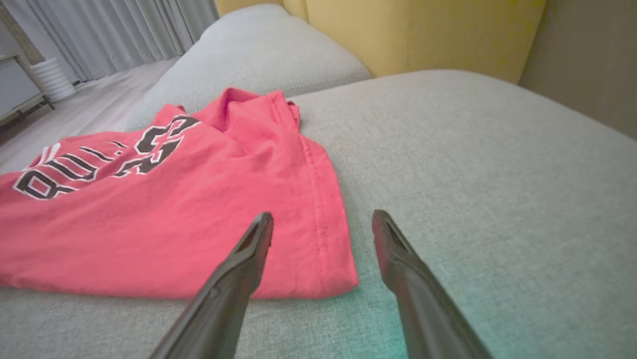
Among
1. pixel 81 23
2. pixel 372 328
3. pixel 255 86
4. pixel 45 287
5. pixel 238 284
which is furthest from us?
pixel 81 23

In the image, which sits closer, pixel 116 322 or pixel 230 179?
pixel 116 322

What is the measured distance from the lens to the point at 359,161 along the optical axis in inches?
7.68

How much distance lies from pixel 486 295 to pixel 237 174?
0.530 ft

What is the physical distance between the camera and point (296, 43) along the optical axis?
2.113 ft

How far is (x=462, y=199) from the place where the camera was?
0.507 feet

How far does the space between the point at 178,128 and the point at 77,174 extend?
101 millimetres

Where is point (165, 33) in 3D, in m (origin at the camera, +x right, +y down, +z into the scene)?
(-1.789, -1.944, 2.797)

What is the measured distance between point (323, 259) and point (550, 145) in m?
0.204

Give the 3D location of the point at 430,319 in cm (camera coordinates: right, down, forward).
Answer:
(2.8, 3.1, 6.2)

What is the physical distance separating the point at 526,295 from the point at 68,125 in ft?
8.285

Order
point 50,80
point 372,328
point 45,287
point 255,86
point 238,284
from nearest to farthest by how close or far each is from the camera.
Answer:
1. point 238,284
2. point 372,328
3. point 45,287
4. point 255,86
5. point 50,80

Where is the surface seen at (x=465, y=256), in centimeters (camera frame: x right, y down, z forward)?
(7.7, 3.0, 12.7)

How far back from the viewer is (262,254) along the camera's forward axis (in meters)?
0.091

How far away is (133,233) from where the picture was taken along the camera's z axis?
0.519 ft

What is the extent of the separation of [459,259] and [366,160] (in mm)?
99

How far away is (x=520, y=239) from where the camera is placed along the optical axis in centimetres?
13.0

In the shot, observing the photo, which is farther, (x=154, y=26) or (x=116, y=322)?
(x=154, y=26)

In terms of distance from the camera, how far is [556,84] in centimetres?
46.6

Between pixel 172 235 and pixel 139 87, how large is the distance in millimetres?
2697

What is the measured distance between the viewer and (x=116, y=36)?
8.934 ft

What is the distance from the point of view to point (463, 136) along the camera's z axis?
8.07 inches
